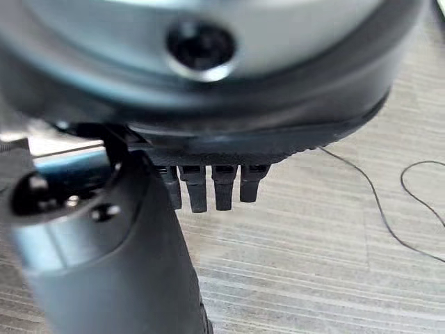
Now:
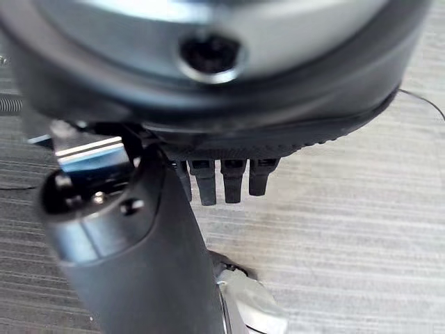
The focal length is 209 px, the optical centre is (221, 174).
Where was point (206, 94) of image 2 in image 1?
moved
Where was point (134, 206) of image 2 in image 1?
moved
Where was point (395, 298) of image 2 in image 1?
out of view
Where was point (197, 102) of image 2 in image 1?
moved
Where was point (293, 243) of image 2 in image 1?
hidden
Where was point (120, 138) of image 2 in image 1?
moved
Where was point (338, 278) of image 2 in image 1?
out of view
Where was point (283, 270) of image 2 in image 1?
hidden
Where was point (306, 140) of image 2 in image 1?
on the gripper
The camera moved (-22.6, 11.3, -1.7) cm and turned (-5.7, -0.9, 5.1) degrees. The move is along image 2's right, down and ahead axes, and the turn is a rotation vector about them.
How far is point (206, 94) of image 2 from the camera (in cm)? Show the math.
In image 1: it moved, so can't triangulate
Depth ≈ 5.2 cm
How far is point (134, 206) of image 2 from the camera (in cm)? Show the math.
In image 1: it moved, so can't triangulate
Depth ≈ 5.2 cm
